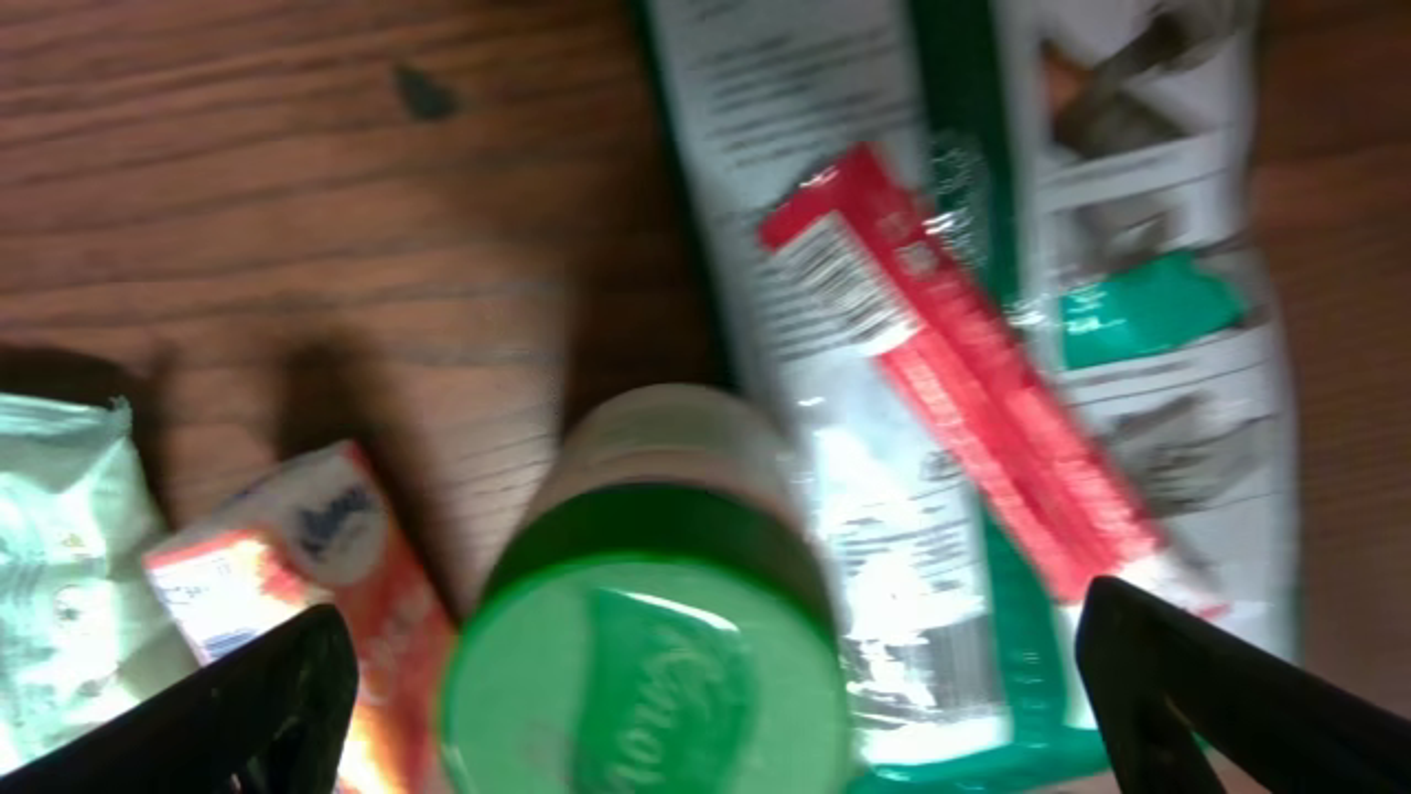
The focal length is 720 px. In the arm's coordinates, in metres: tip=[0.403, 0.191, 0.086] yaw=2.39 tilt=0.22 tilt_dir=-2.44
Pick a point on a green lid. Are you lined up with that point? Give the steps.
Green lid: pixel (644, 680)
Going straight down, the gripper lands at: (696, 647)
Gap right in the picture: about -0.007 m
Gap up in the picture: about -0.005 m
Picture right, in the arm's axes = (cos(yaw), sin(yaw)) = (cos(2.39), sin(2.39)) = (-0.731, 0.683)
Picture up, in the arm's axes = (-sin(yaw), cos(yaw)) = (-0.683, -0.731)
Move = gap right * picture right + gap up * picture up = -0.007 * (-0.731, 0.683) + (-0.005) * (-0.683, -0.731) = (0.009, -0.001) m
Target = tip + move = (0.403, 0.191) + (0.009, -0.001) = (0.412, 0.190) m
Distance to move = sqrt(0.009^2 + (-0.001)^2) = 0.009 m
Lined up (within 0.02 m)? 0.009 < 0.02, so yes
